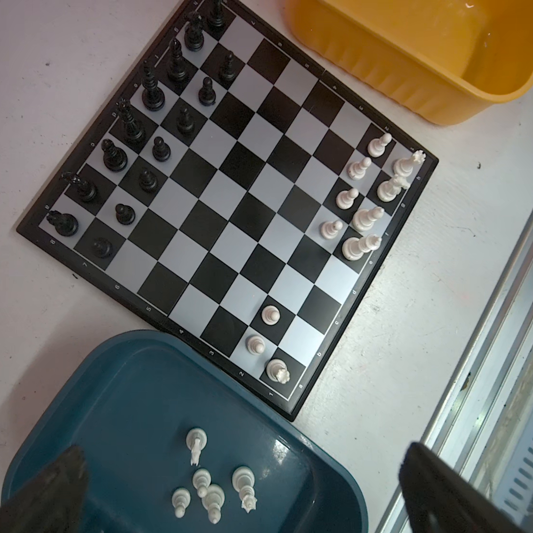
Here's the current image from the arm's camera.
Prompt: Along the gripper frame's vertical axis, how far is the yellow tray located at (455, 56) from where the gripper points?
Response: 13.6 cm up

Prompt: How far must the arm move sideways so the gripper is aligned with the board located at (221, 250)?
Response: 1.4 cm to the left

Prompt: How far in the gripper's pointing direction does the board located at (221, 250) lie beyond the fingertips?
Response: approximately 20.9 cm

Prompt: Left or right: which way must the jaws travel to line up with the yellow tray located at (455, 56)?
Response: right

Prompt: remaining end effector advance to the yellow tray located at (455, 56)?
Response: approximately 34.8 cm

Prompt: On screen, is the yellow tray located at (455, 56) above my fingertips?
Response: yep

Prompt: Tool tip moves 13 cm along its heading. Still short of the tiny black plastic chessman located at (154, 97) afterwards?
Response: yep

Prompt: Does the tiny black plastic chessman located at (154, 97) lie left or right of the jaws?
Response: left

